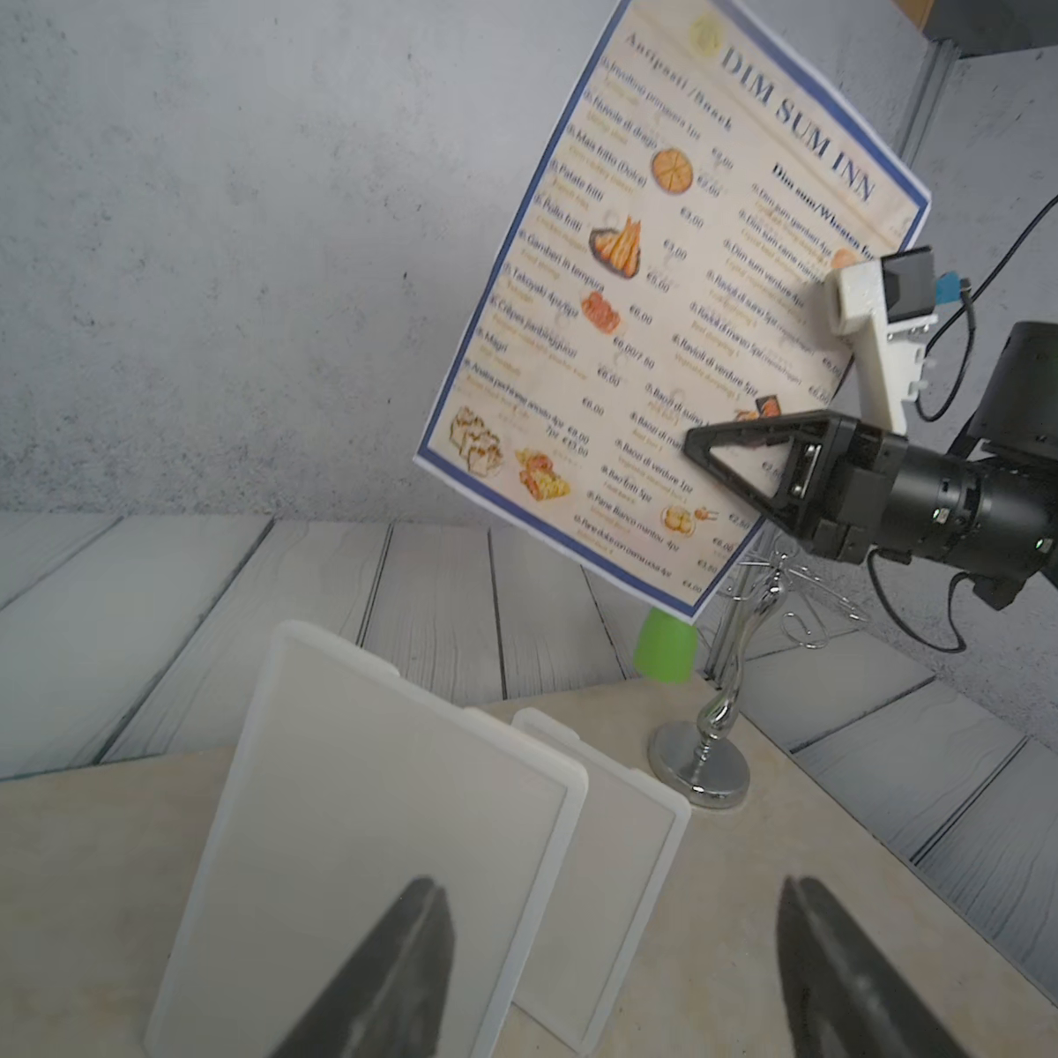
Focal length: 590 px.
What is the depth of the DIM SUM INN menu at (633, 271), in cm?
30.7
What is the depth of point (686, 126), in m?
0.29
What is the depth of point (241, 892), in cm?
36.9
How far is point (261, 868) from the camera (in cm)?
36.6
